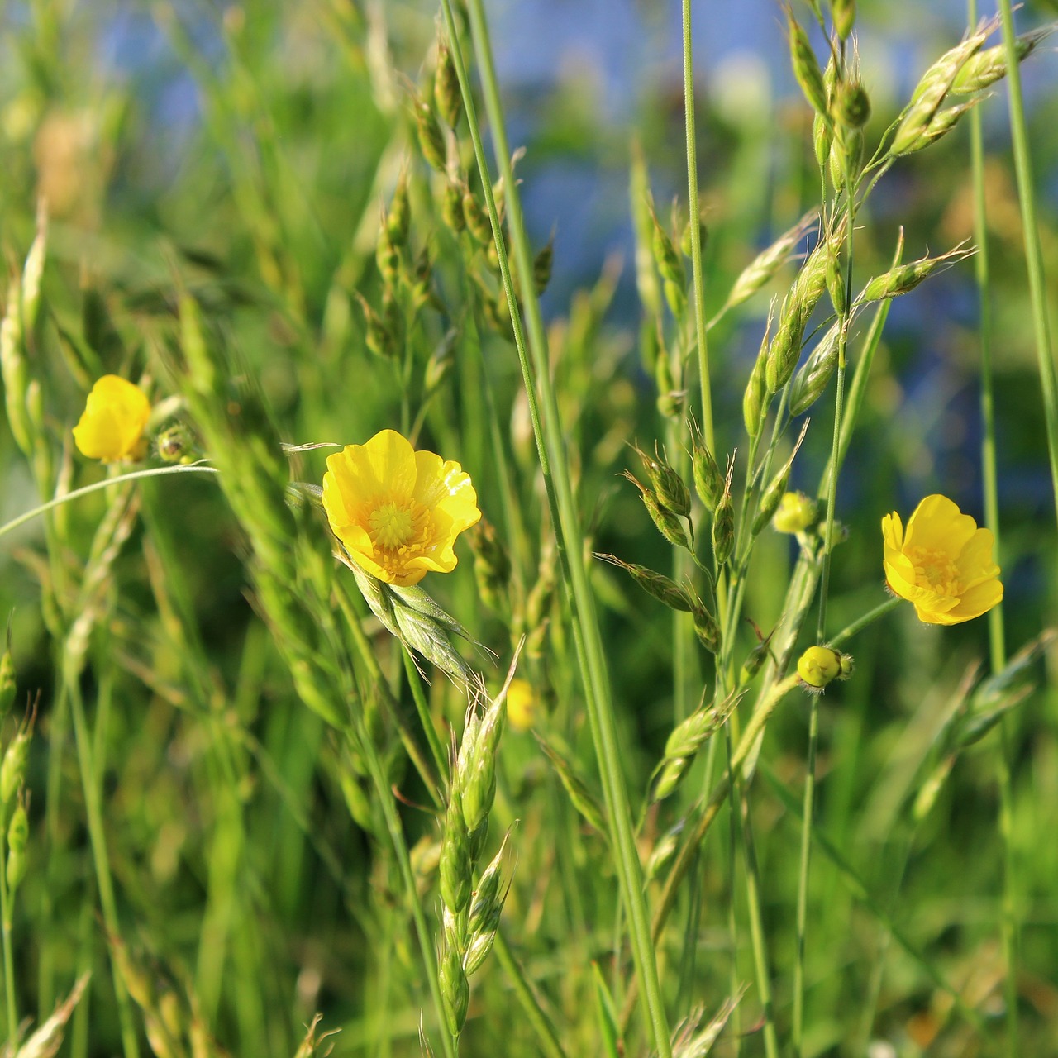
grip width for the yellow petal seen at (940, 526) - 1.2 cm
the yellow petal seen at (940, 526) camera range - 26.5 cm
